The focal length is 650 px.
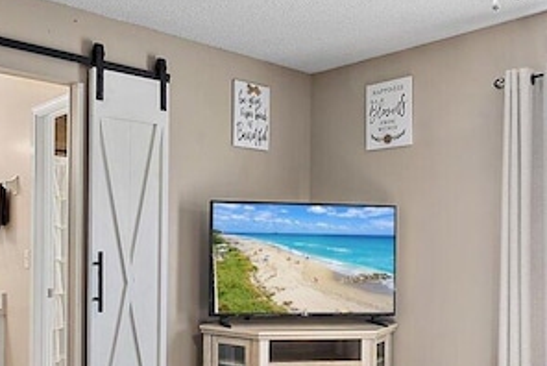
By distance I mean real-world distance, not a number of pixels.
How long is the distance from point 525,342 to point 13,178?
3.34 meters

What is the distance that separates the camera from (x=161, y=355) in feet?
11.8

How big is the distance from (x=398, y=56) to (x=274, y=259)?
1.50 meters

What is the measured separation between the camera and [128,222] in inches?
137

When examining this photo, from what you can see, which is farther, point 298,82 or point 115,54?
point 298,82

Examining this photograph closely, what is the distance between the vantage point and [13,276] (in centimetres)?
436

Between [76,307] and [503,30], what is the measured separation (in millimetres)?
2723

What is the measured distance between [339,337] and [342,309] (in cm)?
22

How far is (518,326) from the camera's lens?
3396 mm

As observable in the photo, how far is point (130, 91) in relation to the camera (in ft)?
11.5

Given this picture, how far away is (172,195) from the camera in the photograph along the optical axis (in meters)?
3.78

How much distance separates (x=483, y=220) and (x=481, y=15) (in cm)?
109

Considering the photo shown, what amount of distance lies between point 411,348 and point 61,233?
2538mm

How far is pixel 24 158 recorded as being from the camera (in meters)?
4.28

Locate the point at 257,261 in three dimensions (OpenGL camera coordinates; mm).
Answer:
(-100, -459, -3779)

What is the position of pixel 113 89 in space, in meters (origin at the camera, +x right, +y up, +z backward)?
(-0.87, 0.51, -3.43)

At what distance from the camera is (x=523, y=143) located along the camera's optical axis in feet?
11.3

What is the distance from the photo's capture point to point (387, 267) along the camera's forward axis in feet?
12.8

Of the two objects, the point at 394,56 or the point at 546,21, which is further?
the point at 394,56

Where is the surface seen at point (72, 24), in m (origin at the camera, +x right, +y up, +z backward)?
(-1.05, 0.83, -3.29)

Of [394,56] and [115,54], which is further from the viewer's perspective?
[394,56]
